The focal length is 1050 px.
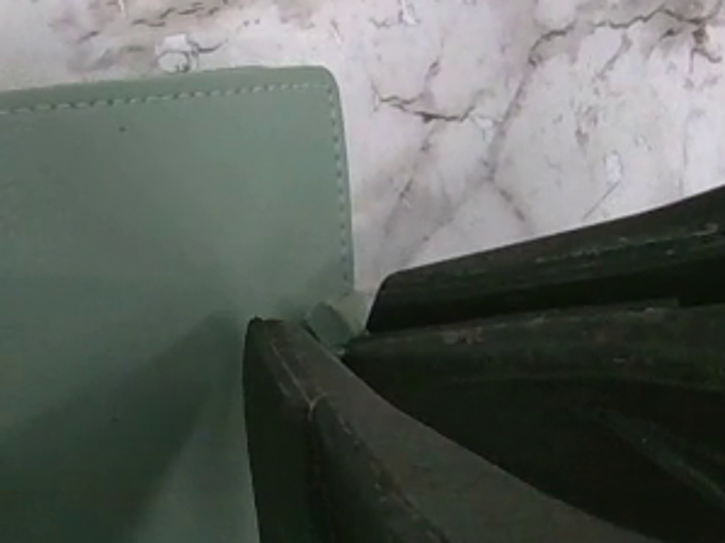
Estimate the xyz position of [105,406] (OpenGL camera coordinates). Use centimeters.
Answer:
(-3.8, -2.0, -15.1)

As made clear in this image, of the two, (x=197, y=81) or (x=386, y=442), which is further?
(x=197, y=81)

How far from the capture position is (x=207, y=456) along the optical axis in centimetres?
16.3

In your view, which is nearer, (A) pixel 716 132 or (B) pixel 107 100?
(B) pixel 107 100

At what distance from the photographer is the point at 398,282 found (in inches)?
6.03

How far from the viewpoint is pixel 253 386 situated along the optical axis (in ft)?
0.463

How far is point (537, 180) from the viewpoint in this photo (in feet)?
0.815

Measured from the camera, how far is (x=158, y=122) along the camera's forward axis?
0.151 metres

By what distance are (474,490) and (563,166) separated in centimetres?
17.4

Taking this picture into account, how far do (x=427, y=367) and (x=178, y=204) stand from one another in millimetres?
44

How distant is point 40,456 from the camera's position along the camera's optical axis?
146mm

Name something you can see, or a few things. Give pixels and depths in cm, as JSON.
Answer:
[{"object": "card holder", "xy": [110, 347], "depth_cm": 15.0}]

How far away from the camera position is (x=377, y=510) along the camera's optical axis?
84 millimetres

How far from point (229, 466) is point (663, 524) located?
6.2 centimetres

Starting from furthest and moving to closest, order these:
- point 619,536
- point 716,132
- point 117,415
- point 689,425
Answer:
point 716,132 → point 117,415 → point 689,425 → point 619,536

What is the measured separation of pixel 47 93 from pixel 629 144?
0.560 feet

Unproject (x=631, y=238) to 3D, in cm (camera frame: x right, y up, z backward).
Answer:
(3.2, 0.4, -13.9)

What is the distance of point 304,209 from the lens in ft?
0.567
